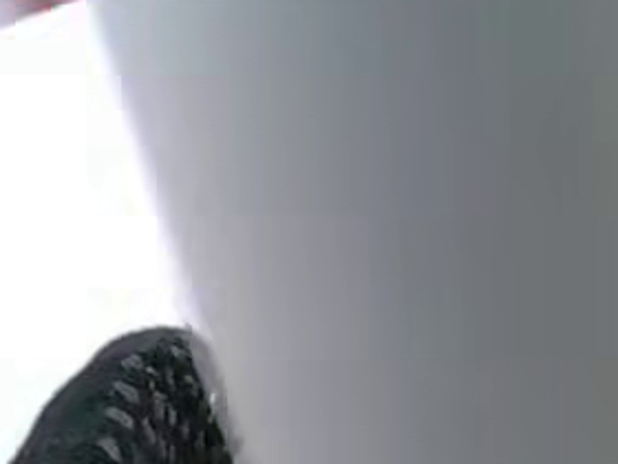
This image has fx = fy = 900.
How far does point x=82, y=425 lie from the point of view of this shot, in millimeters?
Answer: 69
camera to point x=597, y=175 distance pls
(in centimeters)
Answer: 6.2
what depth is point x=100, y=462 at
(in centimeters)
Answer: 6.6
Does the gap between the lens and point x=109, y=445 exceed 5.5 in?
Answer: No
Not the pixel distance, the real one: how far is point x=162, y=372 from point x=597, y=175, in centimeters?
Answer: 3.8
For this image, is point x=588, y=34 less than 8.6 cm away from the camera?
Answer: Yes
